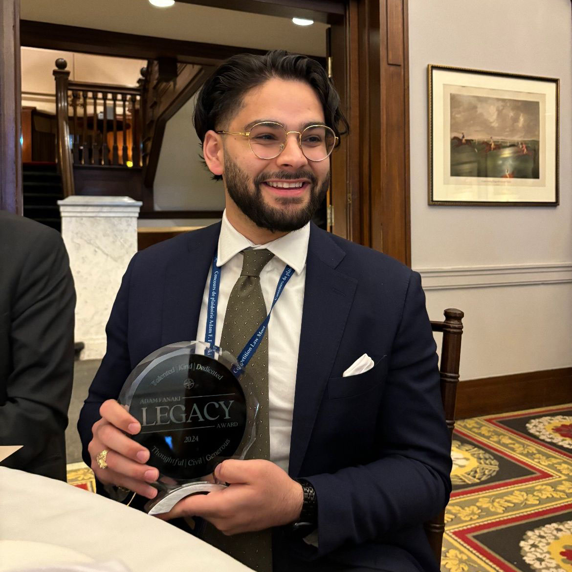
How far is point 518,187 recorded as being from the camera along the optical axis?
12.3 feet

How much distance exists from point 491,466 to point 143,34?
5589mm

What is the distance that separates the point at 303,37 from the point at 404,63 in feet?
10.2

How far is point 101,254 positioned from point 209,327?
4.35 metres

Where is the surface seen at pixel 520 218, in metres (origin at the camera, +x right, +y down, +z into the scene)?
(1.66, -0.47, 3.78)

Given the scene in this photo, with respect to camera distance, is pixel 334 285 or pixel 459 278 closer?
pixel 334 285

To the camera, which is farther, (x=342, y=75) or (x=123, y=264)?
(x=123, y=264)

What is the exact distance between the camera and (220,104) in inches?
50.7

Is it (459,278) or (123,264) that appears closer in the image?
(459,278)

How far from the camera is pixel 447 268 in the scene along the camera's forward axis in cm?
357

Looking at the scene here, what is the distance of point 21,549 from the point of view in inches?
19.2

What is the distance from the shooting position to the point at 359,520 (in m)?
0.92

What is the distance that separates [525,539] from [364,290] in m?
1.60

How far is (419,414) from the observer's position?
41.7 inches

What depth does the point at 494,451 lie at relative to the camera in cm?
306

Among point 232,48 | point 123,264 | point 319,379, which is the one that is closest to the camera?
point 319,379

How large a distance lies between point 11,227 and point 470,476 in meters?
2.39

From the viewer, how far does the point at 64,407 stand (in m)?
1.40

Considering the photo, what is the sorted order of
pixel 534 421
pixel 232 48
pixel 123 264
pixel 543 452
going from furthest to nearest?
1. pixel 232 48
2. pixel 123 264
3. pixel 534 421
4. pixel 543 452

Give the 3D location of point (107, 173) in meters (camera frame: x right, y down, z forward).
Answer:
(-2.94, -1.85, 8.82)

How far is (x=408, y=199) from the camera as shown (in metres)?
3.45

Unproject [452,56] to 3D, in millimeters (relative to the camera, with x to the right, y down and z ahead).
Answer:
(1087, -1492, 3494)

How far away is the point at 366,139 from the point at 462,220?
844 millimetres
